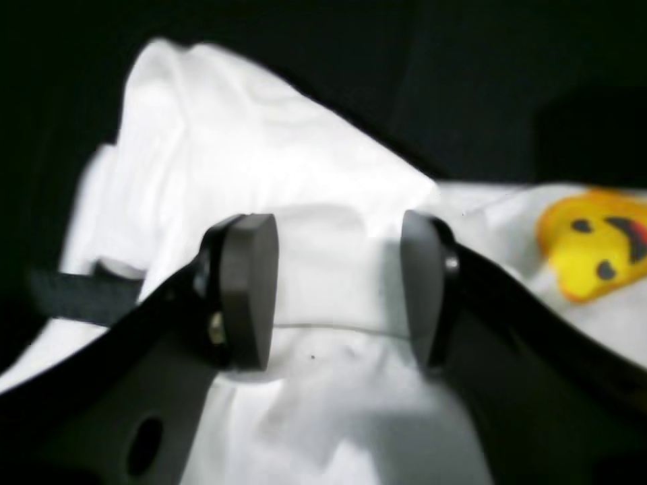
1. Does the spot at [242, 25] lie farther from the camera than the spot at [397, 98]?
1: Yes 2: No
1
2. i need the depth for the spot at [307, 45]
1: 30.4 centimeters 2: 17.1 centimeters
2
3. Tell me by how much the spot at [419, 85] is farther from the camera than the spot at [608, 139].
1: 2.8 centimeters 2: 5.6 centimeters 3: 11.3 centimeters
1
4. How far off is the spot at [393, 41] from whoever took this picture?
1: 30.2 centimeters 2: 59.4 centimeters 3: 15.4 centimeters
3
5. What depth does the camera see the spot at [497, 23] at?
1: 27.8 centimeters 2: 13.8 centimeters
2
